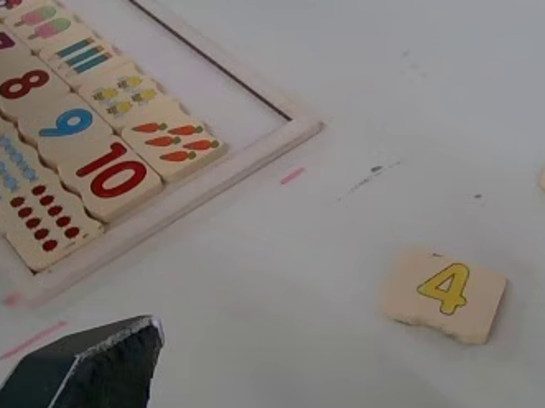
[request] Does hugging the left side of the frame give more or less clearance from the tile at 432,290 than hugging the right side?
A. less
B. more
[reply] B
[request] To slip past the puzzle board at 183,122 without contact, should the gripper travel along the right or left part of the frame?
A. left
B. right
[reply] B
